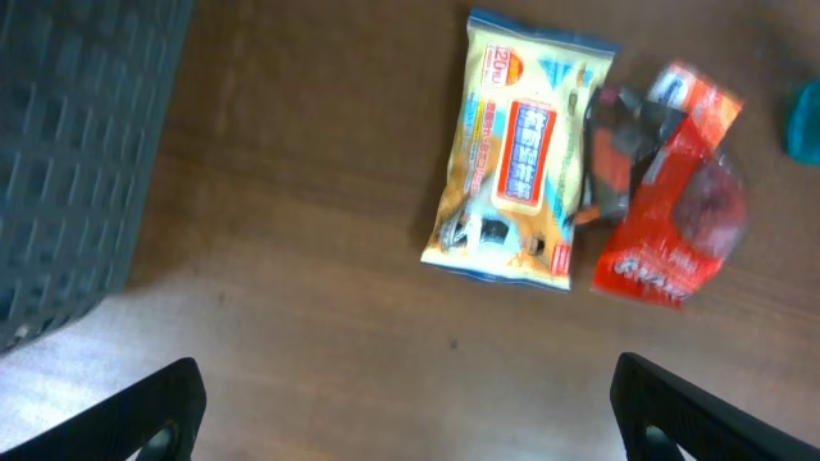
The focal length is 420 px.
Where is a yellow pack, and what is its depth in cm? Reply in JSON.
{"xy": [536, 71], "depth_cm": 35.6}
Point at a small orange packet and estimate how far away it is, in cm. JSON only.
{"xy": [684, 90], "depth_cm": 36.3}
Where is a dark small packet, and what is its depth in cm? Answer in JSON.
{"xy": [631, 127], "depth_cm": 36.0}
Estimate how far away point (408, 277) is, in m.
0.384
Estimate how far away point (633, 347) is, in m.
0.391
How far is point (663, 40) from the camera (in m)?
0.394
